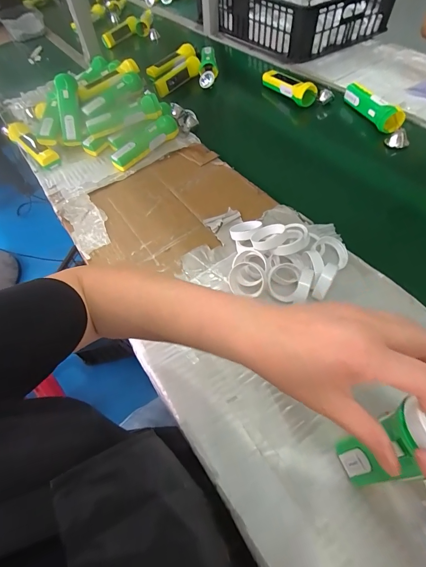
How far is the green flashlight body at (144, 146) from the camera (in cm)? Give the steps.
Edges: (111, 162), (175, 119)
Physical size: about 16.7 cm
Apparent size = sqrt((175 - 111)^2 + (162 - 119)^2) = 77 px
Focal length: about 310 px
Depth = focal length * physical size / apparent size = 310 * 16.7 / 77 = 67.2 cm
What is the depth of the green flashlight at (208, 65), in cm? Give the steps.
Edges: (210, 46), (208, 89)
Physical size: about 12.6 cm
Apparent size = sqrt((210 - 208)^2 + (89 - 46)^2) = 43 px
Depth = focal length * physical size / apparent size = 310 * 12.6 / 43 = 90.8 cm
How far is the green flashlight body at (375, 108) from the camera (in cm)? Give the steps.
Edges: (344, 93), (402, 126)
Physical size: about 15.0 cm
Apparent size = sqrt((402 - 344)^2 + (126 - 93)^2) = 67 px
Depth = focal length * physical size / apparent size = 310 * 15.0 / 67 = 69.4 cm
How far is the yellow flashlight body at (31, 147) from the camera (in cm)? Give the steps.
Edges: (8, 124), (55, 165)
Physical size: about 14.1 cm
Apparent size = sqrt((55 - 8)^2 + (165 - 124)^2) = 62 px
Depth = focal length * physical size / apparent size = 310 * 14.1 / 62 = 70.5 cm
